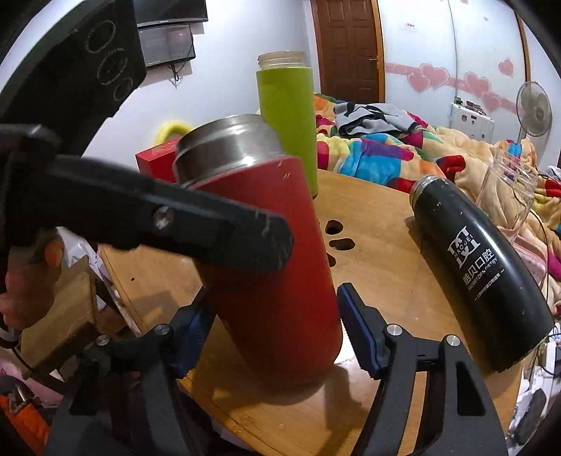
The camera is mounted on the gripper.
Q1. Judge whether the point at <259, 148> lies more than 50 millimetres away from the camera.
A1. yes

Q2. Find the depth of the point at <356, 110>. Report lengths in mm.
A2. 686 millimetres

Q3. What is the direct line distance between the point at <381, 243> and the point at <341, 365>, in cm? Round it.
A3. 13 centimetres

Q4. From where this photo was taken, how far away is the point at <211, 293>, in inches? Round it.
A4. 3 inches

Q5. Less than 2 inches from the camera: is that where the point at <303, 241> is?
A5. no

